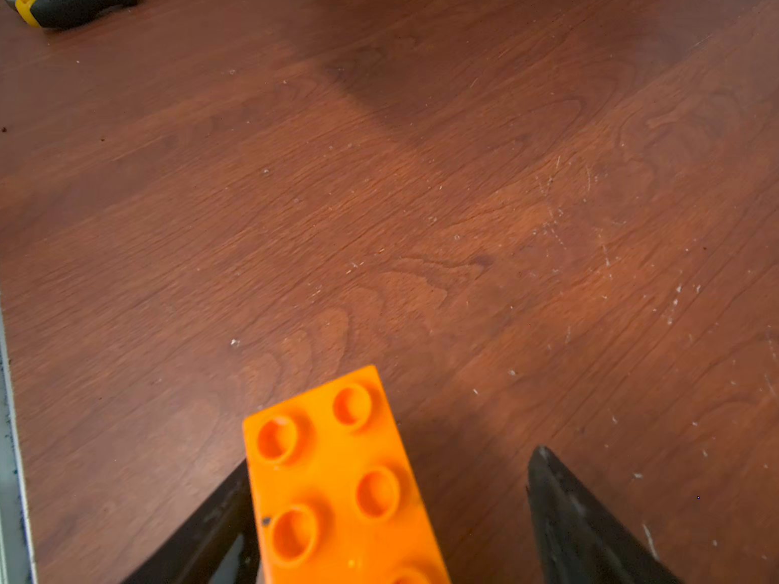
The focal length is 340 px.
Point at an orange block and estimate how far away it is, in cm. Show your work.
Location: (339, 507)
Opposite edges: (257, 527), (412, 473)
Size in the image = sqrt((412 - 257)^2 + (527 - 473)^2) = 164 px
Actual size: about 2.9 cm
Depth = focal length * actual size / size in the image = 340 * 2.9 / 164 = 6.0 cm
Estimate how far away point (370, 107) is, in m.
0.213
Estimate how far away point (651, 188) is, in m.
0.181
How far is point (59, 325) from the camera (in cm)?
14.9
